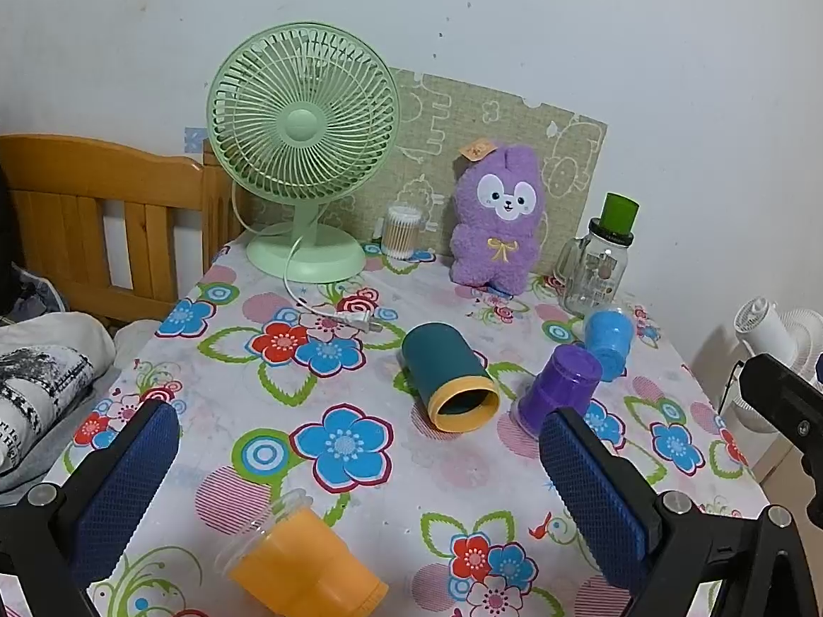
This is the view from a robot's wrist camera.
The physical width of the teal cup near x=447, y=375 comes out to 6.5 cm.
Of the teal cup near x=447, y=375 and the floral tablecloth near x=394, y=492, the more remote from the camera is the teal cup.
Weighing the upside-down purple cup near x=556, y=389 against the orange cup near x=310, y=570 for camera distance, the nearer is the orange cup.
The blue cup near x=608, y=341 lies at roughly 45.0 cm from the camera.
